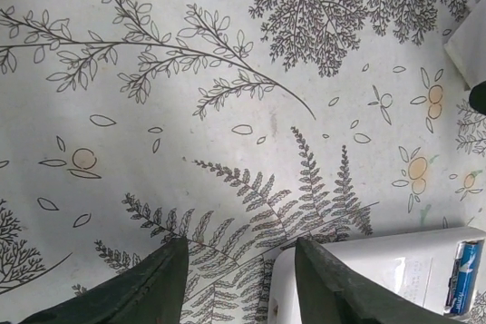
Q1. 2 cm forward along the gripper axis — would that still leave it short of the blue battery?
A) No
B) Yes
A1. B)

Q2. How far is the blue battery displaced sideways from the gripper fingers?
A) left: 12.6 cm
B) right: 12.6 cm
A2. B)

